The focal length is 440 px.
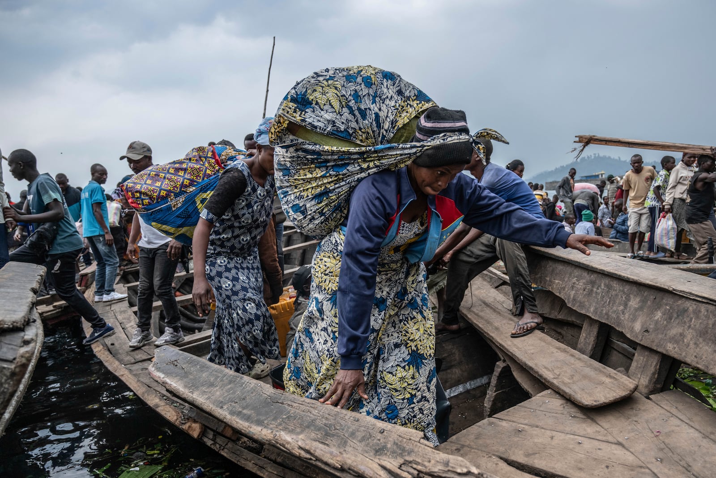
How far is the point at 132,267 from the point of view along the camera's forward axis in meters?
7.76

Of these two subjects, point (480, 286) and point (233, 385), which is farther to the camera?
point (480, 286)

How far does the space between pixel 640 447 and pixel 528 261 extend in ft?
5.31

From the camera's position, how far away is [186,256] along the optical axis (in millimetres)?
4684

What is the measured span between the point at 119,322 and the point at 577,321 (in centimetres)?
461

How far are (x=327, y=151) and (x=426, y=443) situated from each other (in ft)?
3.57

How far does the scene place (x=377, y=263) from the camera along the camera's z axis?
5.37 feet

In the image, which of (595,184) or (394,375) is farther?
(595,184)

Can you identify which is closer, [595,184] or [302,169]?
[302,169]

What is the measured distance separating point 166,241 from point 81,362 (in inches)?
95.4

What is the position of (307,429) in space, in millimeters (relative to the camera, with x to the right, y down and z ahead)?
(-177, 669, 1538)

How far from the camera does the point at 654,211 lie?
26.6ft

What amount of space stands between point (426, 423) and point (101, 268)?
5386mm

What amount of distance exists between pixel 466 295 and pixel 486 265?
42cm

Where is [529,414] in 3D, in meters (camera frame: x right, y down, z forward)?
(0.78, 0.80, 2.00)

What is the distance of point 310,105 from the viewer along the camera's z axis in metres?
1.76

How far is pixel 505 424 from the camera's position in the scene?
1943mm

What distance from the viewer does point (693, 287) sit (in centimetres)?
191

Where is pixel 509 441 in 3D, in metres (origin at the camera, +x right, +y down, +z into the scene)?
(0.63, 0.84, 1.82)

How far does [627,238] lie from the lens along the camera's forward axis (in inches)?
420

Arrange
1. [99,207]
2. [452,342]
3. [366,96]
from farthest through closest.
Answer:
[99,207], [452,342], [366,96]

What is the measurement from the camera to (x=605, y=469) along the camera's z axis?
5.12 feet

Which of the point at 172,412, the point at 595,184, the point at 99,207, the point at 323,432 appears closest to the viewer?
the point at 323,432
